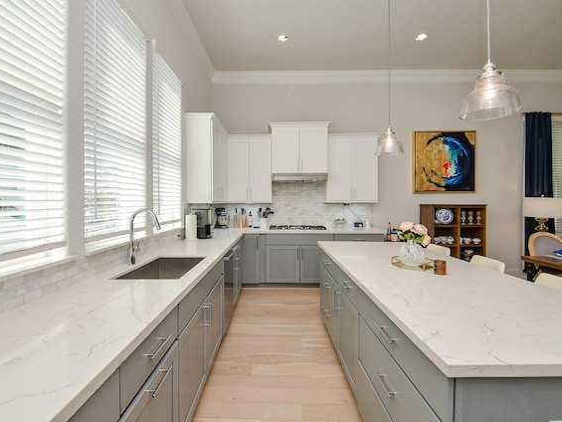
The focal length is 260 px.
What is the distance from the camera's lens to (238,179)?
437 cm

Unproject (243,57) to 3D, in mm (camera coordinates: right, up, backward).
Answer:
(-591, 2382, -4082)

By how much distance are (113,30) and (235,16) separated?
1.85m

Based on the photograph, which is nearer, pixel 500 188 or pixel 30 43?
pixel 30 43

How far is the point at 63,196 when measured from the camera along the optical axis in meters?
1.36

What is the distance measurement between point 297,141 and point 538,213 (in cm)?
376

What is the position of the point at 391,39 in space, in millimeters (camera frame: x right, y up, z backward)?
(1529, 2383, -3687)

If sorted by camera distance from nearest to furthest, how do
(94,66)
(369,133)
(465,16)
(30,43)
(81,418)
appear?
(81,418)
(30,43)
(94,66)
(465,16)
(369,133)

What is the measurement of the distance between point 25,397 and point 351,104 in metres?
5.03

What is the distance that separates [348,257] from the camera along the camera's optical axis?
2.20m

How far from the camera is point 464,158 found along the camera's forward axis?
4.63 meters

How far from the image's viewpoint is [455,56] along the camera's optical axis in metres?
4.15

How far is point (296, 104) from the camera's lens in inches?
184

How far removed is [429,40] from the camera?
12.3 ft

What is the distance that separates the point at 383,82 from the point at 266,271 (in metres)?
3.80

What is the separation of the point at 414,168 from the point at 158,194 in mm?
4129

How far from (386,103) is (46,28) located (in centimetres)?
463

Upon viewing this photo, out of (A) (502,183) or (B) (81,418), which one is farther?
(A) (502,183)

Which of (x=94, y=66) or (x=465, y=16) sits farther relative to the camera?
(x=465, y=16)

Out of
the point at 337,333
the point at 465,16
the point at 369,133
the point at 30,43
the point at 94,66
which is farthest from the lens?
the point at 369,133

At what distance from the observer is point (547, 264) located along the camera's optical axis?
276 cm

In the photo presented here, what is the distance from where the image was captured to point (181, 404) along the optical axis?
1.34 metres

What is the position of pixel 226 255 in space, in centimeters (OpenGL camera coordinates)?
(-57, -46, -273)
